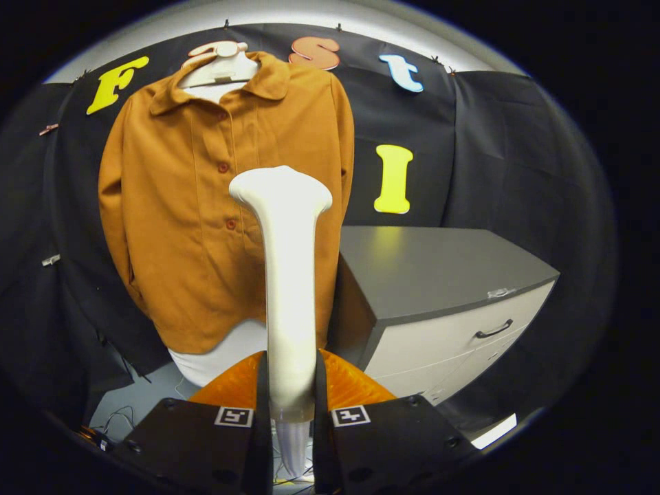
<question>How far away does the spot at <465, 311> sit from the point where this was shot?</question>
<answer>roughly 245 mm</answer>
<question>How far away does the spot at <177, 252> sit from the point where this was shot?</question>
<answer>roughly 307 mm</answer>
<question>How far away does the spot at <344, 292> sit from the point where this was shot?</question>
<answer>roughly 353 mm</answer>
<question>How far away does the spot at <360, 291> sit from the point where this was shot?</question>
<answer>roughly 273 mm</answer>
<question>How far away does the spot at <156, 130> sit from the point where this was shot?</question>
<answer>roughly 232 mm</answer>
<question>How far away does the spot at <338, 180> sit from the point where this was shot?</question>
<answer>roughly 344 mm</answer>
